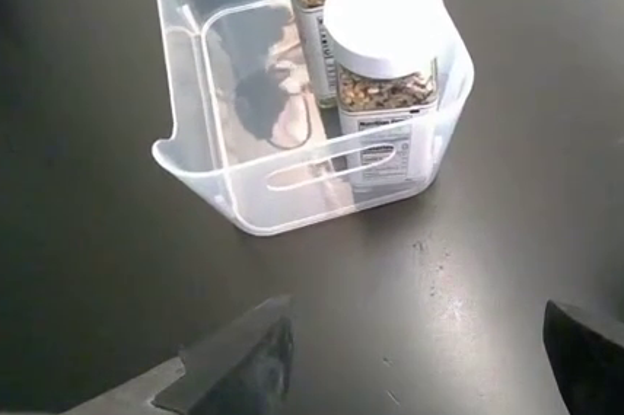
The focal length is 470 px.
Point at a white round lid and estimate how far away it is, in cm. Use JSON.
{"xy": [382, 8], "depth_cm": 17.2}
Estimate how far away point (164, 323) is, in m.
0.245
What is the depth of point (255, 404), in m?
0.086
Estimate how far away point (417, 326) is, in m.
0.241
